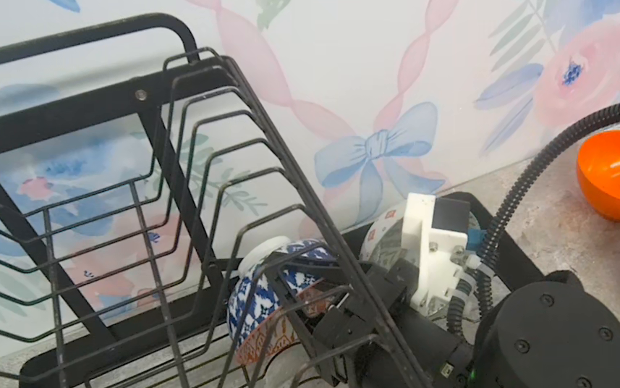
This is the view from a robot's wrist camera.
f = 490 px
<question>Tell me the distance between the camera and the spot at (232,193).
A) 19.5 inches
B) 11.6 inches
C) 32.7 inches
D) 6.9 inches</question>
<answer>A</answer>
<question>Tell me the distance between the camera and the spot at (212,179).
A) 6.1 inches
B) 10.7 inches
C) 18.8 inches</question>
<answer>C</answer>
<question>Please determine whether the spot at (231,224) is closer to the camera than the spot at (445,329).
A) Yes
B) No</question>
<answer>B</answer>
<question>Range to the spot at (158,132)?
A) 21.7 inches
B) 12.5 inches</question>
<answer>B</answer>
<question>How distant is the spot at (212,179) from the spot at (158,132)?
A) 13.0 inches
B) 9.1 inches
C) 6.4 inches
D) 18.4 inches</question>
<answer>C</answer>
